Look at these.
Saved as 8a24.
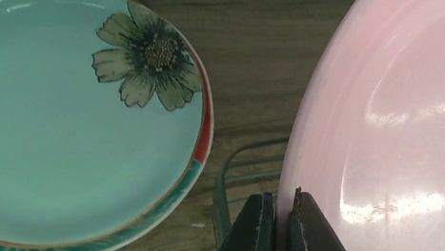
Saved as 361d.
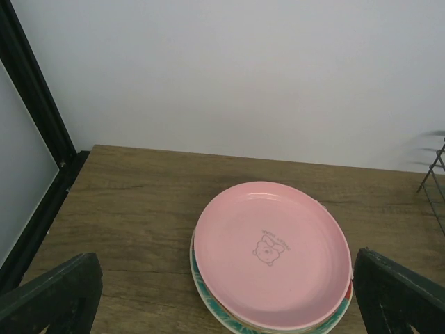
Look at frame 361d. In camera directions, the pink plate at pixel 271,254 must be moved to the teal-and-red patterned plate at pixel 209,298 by 3.1 inches left, 1.5 inches down and 1.8 inches back.
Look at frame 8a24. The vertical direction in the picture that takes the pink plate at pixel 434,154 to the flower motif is up.
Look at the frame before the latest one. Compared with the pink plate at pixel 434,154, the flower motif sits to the left in the photo.
